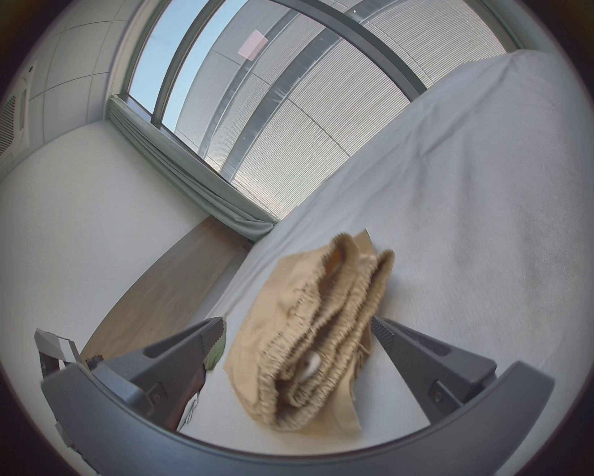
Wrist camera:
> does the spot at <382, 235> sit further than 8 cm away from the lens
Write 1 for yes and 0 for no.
1
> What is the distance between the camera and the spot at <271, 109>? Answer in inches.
34.5 in.
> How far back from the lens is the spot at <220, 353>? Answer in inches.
Maybe 13.2 in.
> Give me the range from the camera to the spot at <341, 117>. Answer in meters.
The spot at <341, 117> sits about 0.824 m away.
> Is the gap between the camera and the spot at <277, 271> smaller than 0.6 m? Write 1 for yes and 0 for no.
1
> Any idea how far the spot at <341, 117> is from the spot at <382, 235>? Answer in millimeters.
Just about 987 mm.
